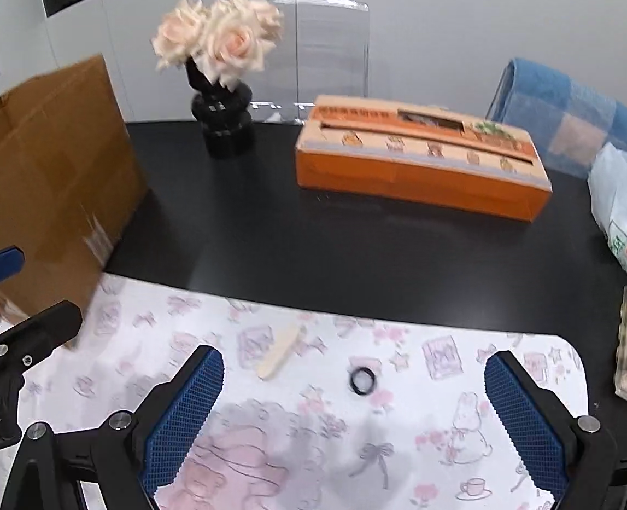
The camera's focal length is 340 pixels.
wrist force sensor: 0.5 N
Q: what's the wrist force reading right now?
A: The wrist force sensor reads 0.5 N.
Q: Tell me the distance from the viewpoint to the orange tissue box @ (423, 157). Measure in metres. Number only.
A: 0.380
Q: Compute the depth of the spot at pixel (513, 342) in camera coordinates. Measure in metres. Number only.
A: 0.311
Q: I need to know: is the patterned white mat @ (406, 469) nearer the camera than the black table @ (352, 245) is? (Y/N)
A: Y.
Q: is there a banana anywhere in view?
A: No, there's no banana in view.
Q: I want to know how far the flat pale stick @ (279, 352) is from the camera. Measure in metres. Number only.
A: 0.322
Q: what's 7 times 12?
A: It's 84.
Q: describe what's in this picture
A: A gripper with blue textured pads is over a black table with a printed white mat holding a small black ring and a pale stick, with a cardboard box, an orange box and a vase of roses around it.
